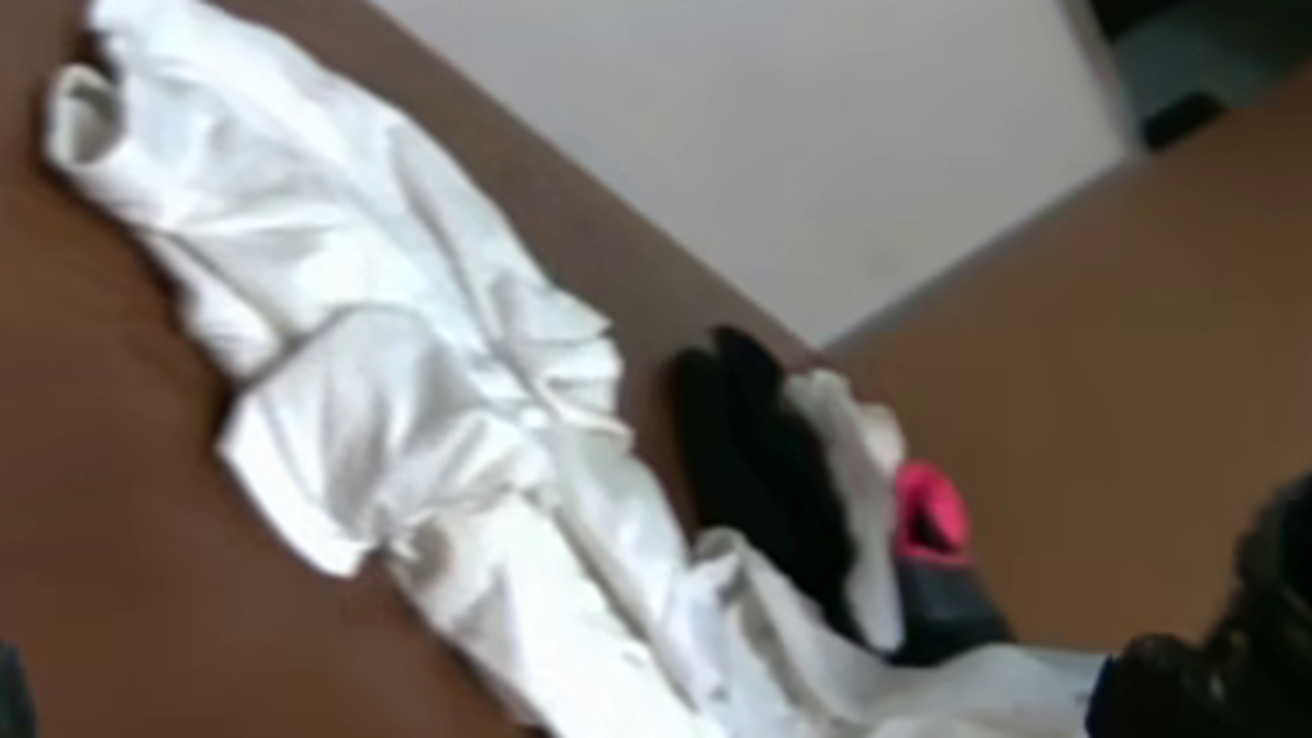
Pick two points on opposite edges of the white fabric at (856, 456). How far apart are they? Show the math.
True span: about 14.9 cm
Opposite edges: (831, 372), (898, 593)
Span in pixels = sqrt((898 - 831)^2 + (593 - 372)^2) = 231 px
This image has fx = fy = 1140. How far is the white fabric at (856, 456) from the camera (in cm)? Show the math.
Distance from the camera = focal length * true span / span in pixels = 1140 * 14.9 / 231 = 73.5 cm
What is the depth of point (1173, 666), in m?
0.09
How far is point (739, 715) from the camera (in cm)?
50.8
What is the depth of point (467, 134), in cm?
70.7
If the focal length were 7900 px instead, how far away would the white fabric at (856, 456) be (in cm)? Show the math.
Distance from the camera = focal length * true span / span in pixels = 7900 * 14.9 / 231 = 509.6 cm
